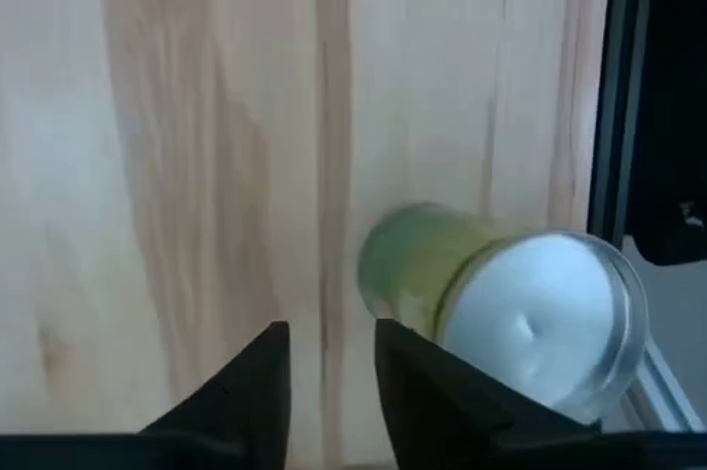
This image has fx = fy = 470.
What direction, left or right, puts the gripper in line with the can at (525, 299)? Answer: right
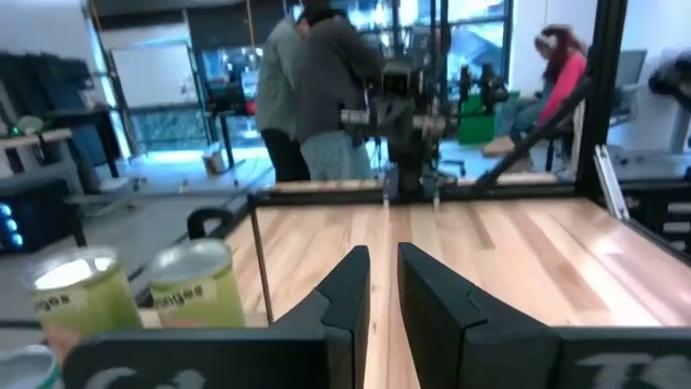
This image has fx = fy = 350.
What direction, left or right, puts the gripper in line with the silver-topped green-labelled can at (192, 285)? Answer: left
